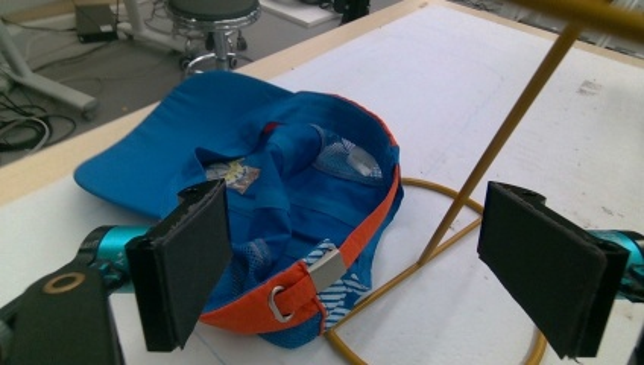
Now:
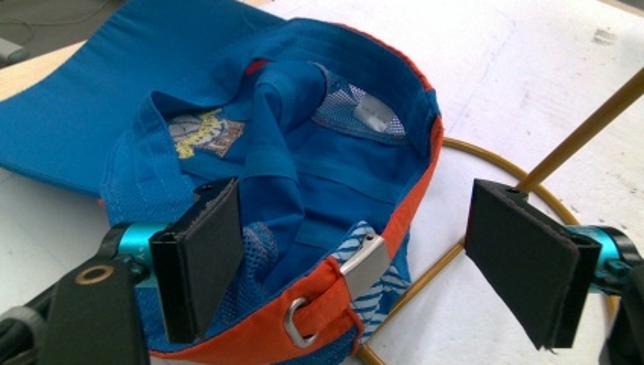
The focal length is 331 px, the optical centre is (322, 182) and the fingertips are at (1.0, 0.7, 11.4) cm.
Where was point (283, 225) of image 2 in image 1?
[276, 241]
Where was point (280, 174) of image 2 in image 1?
[277, 206]
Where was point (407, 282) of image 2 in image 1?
[367, 287]
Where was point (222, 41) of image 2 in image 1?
[247, 108]
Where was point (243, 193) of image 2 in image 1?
[252, 219]
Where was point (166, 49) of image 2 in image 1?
[207, 114]
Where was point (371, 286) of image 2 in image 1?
[332, 284]
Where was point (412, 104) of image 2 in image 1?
[384, 155]
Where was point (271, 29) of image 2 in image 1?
[282, 100]
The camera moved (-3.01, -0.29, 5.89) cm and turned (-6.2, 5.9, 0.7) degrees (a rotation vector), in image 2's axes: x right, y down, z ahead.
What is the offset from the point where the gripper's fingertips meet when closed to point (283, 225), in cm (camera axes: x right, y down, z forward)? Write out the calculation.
Same point in image 1: (276, 241)
Lens distortion: small
Without the rotation = (276, 241) rotated by (6.2, -5.9, -0.7) degrees = (242, 206)
Disparity in x = 242 - 283 = -41 px
Pixels from centre = 242 - 322 = -80 px
Depth = (focal length * move right - pixels from centre * move ahead) / disparity = (331 * (-3.01) - (-80) * 5.89) / (-41) = (-996.31 - (-471.2)) / (-41) = -525.11 / (-41) = 12.8 cm
Right of the camera = (x - centre x) * depth / focal length = (283 - 322) * 12.8 / 331 = -1.5 cm
Down from the camera = (y - centre y) * depth / focal length = (225 - 182) * 12.8 / 331 = 1.7 cm
Offset = (right, down, depth) - fingertips = (-1.5, 1.7, 12.8) - (1.0, 0.7, 11.4) = (-2.5, 1.0, 1.4) cm
Between the fingers? maybe
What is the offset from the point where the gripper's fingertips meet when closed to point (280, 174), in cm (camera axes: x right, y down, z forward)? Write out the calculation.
Same point in image 1: (277, 206)
Lens distortion: small
Without the rotation = (277, 206) rotated by (6.2, -5.9, -0.7) degrees = (242, 171)
Disparity in x = 242 - 280 = -38 px
Pixels from centre = 242 - 322 = -80 px
Depth = (focal length * move right - pixels from centre * move ahead) / disparity = (331 * (-3.01) - (-80) * 5.89) / (-38) = (-996.31 - (-471.2)) / (-38) = -525.11 / (-38) = 13.8 cm
Right of the camera = (x - centre x) * depth / focal length = (280 - 322) * 13.8 / 331 = -1.8 cm
Down from the camera = (y - centre y) * depth / focal length = (174 - 182) * 13.8 / 331 = -0.3 cm
Offset = (right, down, depth) - fingertips = (-1.8, -0.3, 13.8) - (1.0, 0.7, 11.4) = (-2.8, -1.0, 2.4) cm
Between the fingers? no
